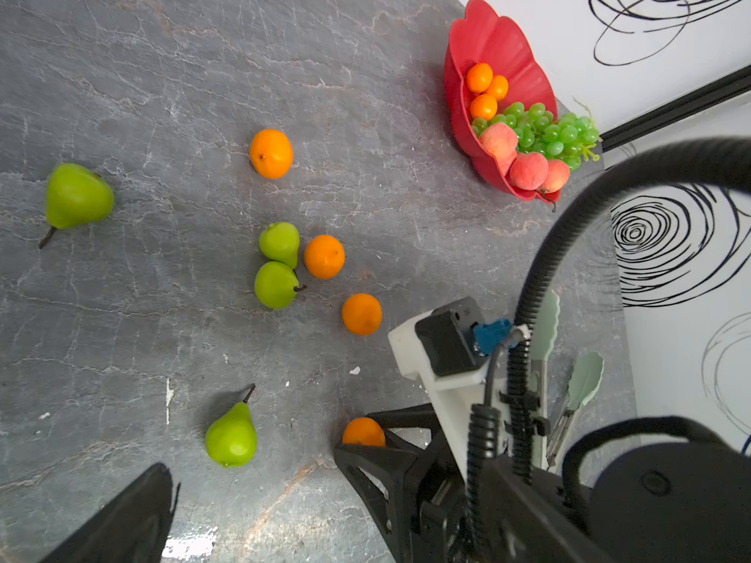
Distance from the end of the fingers to the orange at (363, 430), please. -> 168 mm.
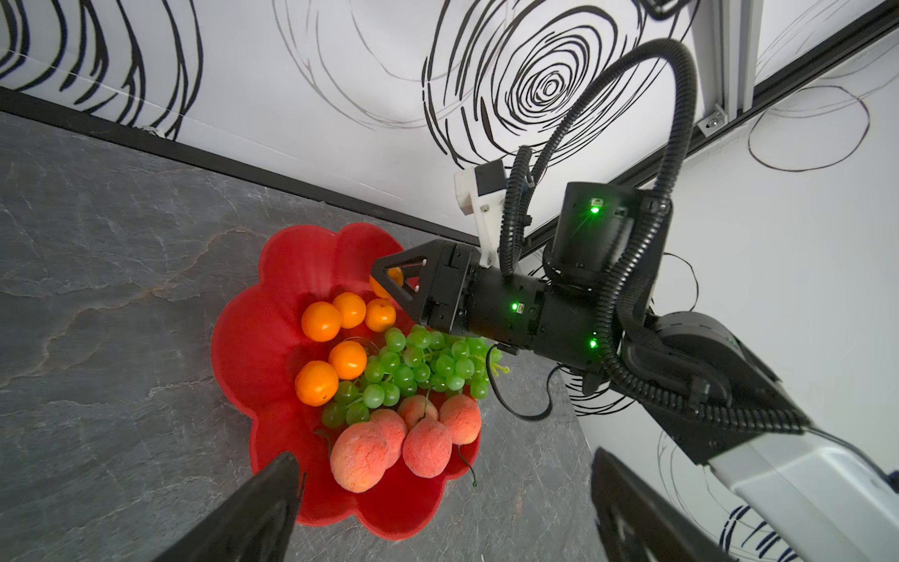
Distance from the end of the fingers to the red fruit bowl at (272, 272), please. -> 207 mm.
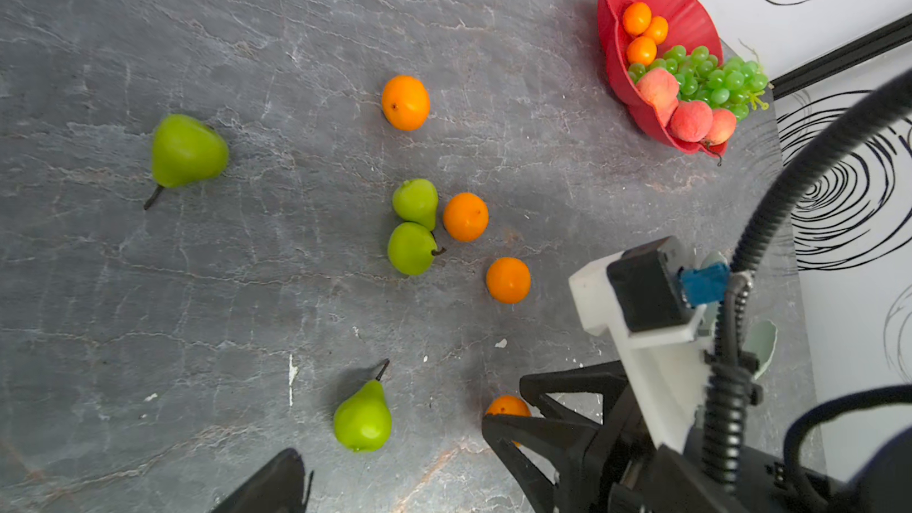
Distance from the end of the fingers to the pears at (412, 231), please. -> 161 mm.
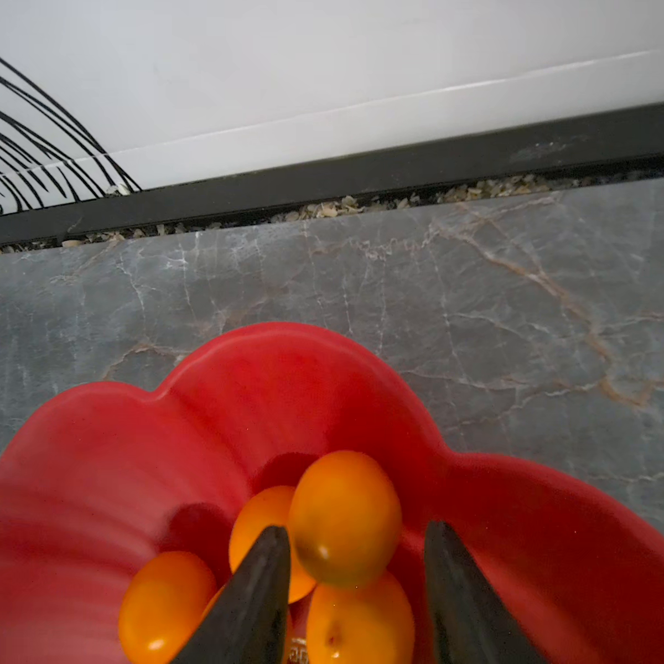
Distance from the end of the fingers to the fruit bowl at (94, 460), please. -> 93 mm.
